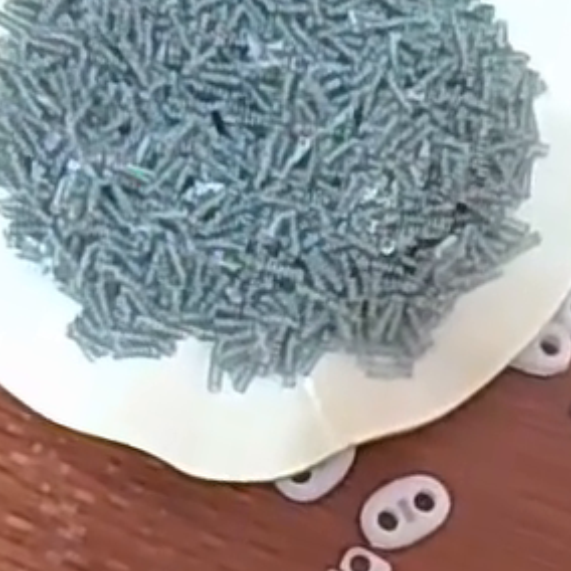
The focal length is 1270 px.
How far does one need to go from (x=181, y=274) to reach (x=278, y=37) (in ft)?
0.219

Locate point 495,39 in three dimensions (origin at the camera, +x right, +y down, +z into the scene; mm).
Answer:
(55, -65, 339)

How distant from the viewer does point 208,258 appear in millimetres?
321

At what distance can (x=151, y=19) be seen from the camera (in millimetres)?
335

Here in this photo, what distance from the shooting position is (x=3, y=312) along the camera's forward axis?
31.3cm

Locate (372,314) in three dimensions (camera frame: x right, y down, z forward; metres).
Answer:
(0.021, 0.007, 0.312)

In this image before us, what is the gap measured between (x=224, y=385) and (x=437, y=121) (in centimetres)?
8.6

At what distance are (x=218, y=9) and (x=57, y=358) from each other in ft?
0.329

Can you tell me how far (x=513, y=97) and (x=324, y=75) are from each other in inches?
1.96

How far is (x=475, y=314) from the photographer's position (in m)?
0.316

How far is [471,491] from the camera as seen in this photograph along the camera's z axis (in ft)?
1.038

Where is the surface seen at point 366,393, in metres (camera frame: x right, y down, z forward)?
(0.020, 0.026, 0.309)

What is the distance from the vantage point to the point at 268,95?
33.0 centimetres

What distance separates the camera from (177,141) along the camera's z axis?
329 millimetres

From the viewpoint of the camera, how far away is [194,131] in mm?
330

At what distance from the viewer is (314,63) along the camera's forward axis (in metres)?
0.330

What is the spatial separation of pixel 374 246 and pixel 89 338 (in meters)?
0.074

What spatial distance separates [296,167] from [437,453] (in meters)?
0.080

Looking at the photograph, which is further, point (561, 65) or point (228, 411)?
point (561, 65)
